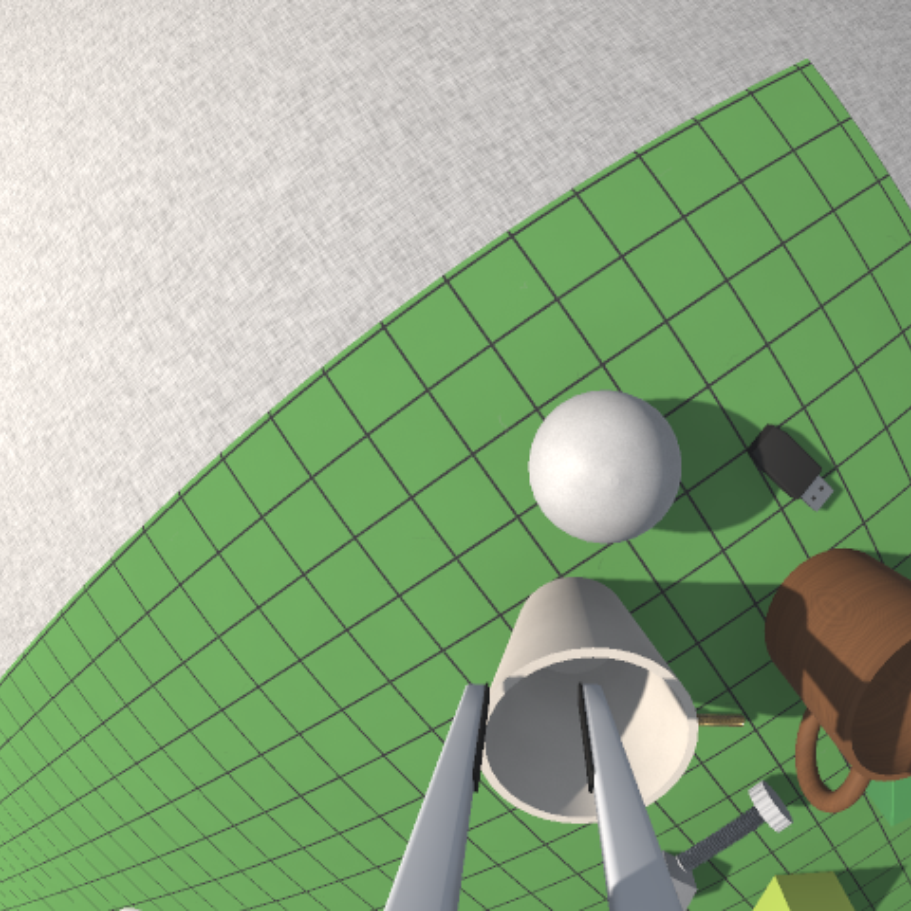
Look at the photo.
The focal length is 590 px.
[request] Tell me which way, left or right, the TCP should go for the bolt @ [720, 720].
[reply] right
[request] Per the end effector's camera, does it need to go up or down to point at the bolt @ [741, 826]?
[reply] down
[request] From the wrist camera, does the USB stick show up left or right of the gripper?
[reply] right
